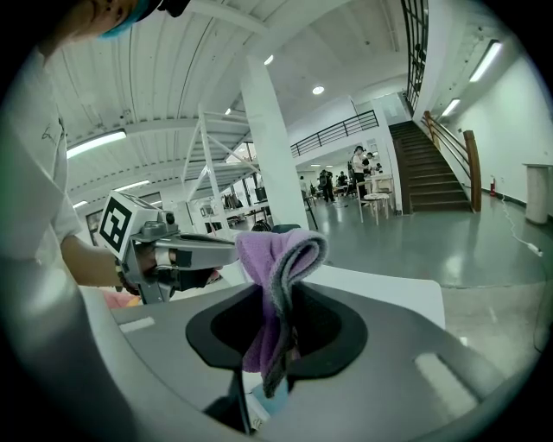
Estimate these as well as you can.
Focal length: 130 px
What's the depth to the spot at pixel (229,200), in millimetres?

5271 mm.

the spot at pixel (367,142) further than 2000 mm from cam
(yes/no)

Yes.

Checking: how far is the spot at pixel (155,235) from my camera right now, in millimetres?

126 mm.

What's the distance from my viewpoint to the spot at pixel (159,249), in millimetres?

119 mm.

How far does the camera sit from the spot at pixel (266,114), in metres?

0.942 m.

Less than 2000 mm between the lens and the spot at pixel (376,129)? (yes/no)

No.

